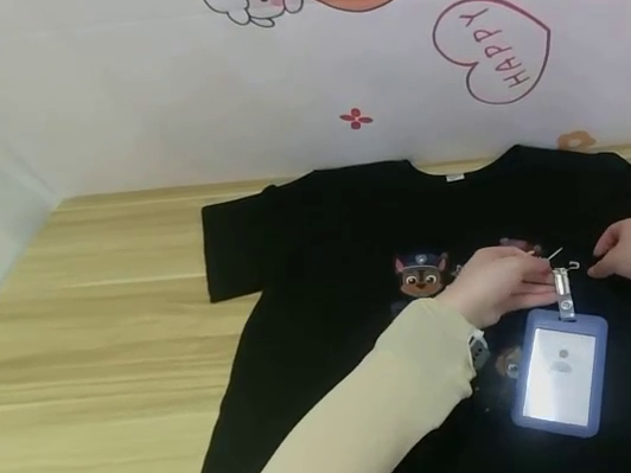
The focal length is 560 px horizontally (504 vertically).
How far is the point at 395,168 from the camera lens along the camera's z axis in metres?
0.674

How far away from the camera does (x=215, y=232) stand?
2.219 ft

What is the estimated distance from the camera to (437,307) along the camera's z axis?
411mm

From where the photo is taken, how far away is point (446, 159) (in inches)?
25.61

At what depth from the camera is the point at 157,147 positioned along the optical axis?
0.707 meters

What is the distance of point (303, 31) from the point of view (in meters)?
0.541

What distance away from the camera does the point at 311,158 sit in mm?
684

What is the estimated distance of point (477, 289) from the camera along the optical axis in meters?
0.422

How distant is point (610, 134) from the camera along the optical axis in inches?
23.21
